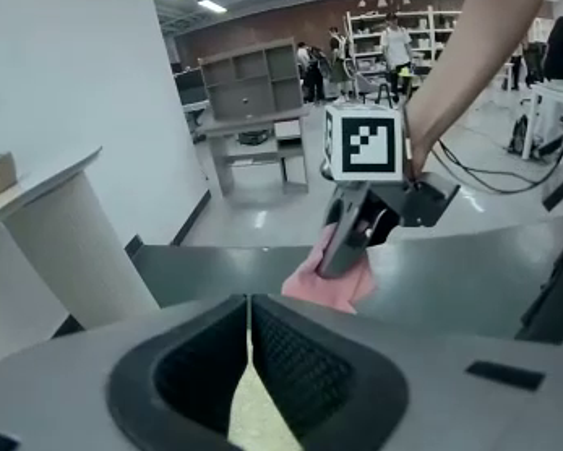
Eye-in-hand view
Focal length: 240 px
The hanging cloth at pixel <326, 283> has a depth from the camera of 29 centimetres.
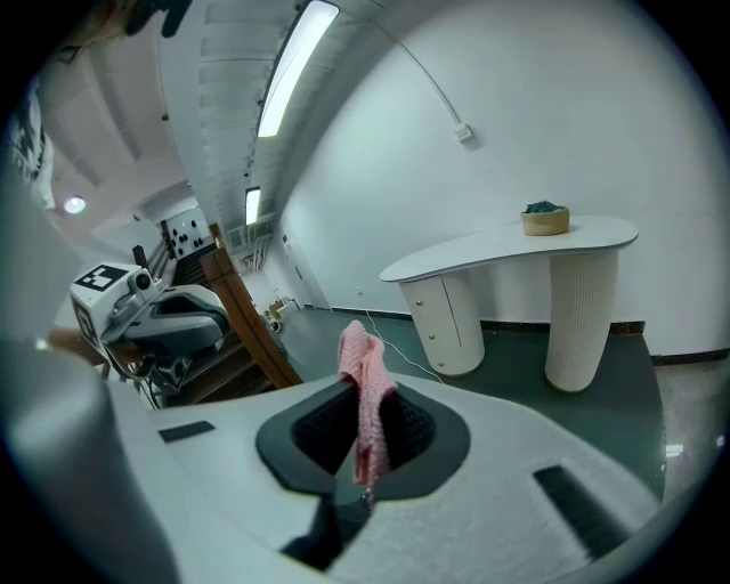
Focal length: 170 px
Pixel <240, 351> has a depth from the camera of 144 centimetres.
